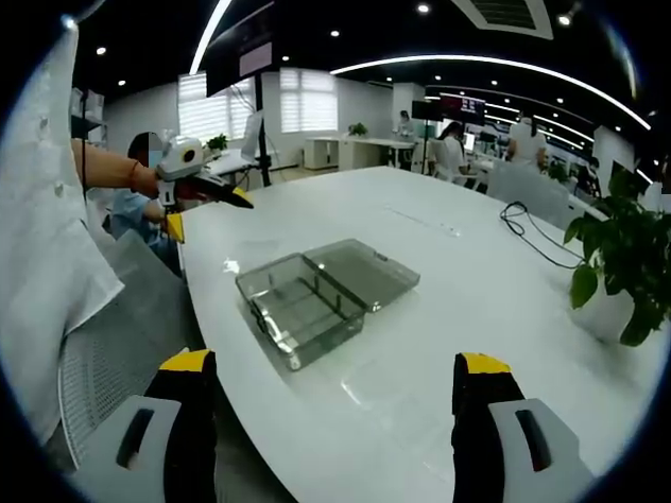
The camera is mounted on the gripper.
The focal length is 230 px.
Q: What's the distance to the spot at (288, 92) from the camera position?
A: 427.6 cm
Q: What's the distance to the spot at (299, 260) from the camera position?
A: 36.0 cm
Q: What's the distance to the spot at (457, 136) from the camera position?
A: 175.9 cm
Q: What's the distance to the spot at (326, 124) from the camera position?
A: 513.1 cm
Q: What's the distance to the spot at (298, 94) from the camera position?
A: 443.0 cm
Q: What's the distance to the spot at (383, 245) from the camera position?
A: 47.1 cm
